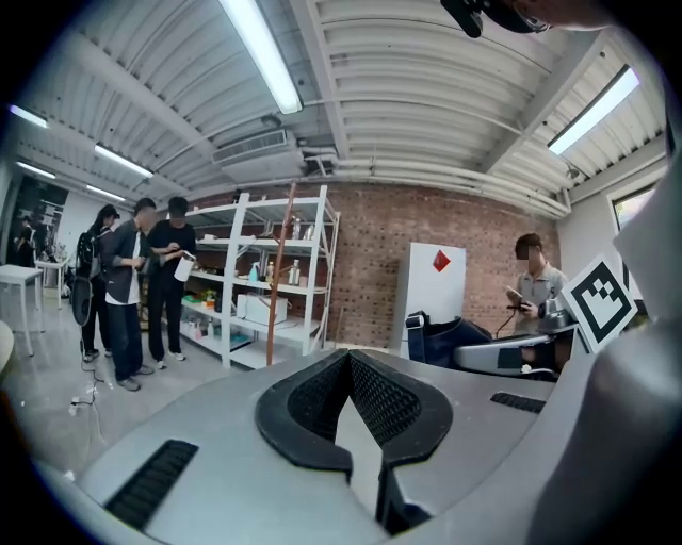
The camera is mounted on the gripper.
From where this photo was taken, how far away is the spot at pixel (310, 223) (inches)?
approx. 79.9in
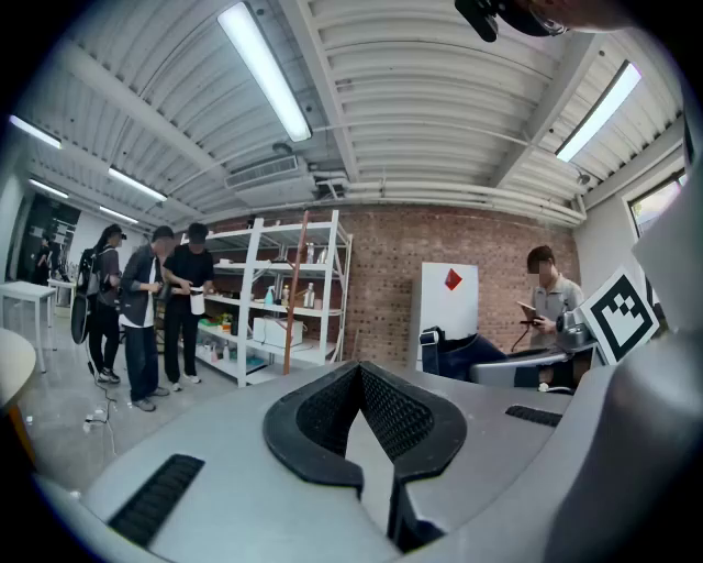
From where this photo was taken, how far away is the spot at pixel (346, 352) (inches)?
approx. 77.6in
